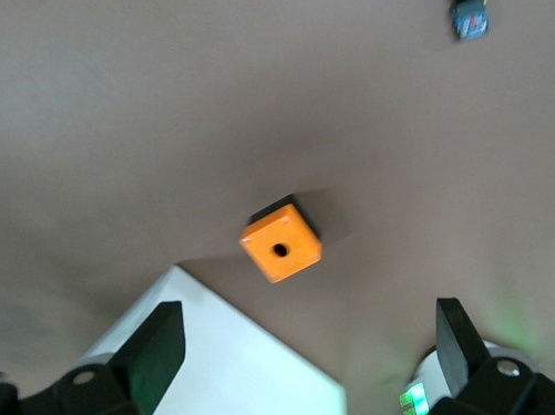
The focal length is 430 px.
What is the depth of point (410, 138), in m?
0.558
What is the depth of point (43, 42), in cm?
51.8
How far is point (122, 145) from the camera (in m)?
0.564
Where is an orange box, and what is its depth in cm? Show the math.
Position in the image: (283, 244)
Endpoints: (255, 261), (306, 222)
Span in the image = sqrt((306 - 255)^2 + (261 - 222)^2) = 64 px
Physical span ≈ 8.2 cm
Depth = focal length * physical span / span in the image = 430 * 8.2 / 64 = 55.1 cm
